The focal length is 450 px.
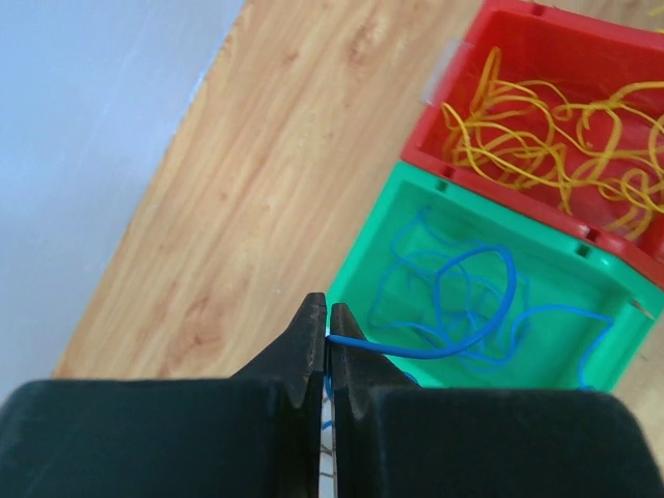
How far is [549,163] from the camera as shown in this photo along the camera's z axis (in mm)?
314

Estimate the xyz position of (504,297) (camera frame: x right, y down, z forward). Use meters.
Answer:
(0.126, 0.035, 0.325)

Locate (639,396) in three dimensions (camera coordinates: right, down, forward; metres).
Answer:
(0.203, 0.098, 0.292)

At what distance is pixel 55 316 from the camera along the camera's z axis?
47.9 centimetres

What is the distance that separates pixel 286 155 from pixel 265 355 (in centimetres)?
34.6

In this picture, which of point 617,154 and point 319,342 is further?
point 617,154

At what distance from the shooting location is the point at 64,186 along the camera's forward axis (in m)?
0.41

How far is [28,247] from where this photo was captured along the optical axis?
416 millimetres

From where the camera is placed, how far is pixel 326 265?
393mm

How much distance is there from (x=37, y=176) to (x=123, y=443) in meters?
0.44

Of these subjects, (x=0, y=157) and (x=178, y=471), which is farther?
(x=0, y=157)

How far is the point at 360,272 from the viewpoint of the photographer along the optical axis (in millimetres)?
305

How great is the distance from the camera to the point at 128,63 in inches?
15.85

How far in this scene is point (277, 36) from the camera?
44.2 cm

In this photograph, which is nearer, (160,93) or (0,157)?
(0,157)

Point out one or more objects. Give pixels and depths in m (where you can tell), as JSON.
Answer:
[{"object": "thin blue cable", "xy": [416, 355]}, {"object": "green bin", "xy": [366, 233], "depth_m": 0.298}]

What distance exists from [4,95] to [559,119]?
412mm

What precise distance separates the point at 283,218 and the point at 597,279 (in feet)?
0.84
